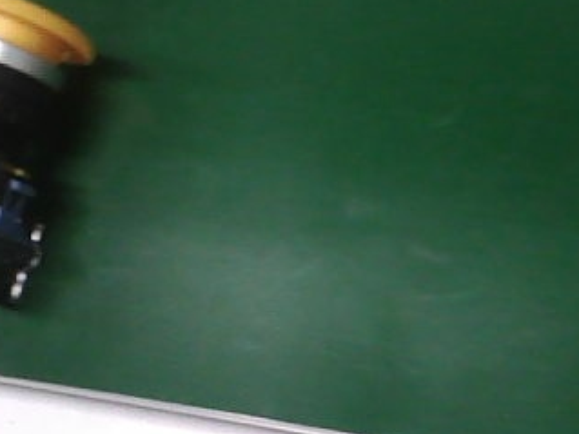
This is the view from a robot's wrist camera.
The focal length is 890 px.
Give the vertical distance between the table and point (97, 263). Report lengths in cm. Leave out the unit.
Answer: 6.9
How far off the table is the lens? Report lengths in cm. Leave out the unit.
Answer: 28.6
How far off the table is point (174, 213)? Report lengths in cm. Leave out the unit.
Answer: 6.8
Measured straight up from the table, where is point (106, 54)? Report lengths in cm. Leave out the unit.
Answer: 6.8
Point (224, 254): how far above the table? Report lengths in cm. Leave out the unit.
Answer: 6.9
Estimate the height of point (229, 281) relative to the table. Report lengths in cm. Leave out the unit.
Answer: 6.9
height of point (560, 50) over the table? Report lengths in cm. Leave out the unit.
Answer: 6.9
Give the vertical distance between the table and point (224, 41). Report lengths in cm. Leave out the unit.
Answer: 6.8
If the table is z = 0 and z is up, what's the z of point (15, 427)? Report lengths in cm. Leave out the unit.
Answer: 0.0
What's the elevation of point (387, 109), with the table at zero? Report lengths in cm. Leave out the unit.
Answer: 6.9
